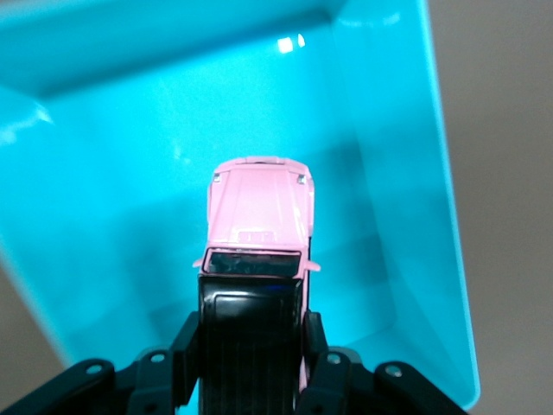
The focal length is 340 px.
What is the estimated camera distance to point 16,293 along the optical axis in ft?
0.719

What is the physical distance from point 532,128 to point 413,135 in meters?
0.154

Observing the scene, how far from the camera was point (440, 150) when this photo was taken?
0.594ft

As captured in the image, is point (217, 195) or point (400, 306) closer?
point (217, 195)

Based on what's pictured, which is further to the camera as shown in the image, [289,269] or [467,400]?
[467,400]

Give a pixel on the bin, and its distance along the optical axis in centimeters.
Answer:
(407, 216), 22.6 centimeters

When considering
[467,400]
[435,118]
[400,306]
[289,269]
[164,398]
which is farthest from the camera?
[400,306]

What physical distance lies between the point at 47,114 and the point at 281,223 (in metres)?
0.161

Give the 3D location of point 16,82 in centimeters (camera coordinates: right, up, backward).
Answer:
(-13.8, 6.6, -17.4)

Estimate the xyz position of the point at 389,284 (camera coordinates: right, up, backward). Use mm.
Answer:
(93, -64, -282)

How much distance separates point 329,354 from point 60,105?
204 millimetres

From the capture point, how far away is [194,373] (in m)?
0.138

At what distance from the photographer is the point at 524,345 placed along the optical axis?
0.338 metres

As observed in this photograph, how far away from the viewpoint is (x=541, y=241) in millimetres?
306

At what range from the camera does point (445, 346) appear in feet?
0.778

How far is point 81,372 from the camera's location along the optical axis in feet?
0.345

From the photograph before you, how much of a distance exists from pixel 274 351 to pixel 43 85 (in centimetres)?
18.8

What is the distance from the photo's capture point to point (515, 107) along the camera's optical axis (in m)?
0.264
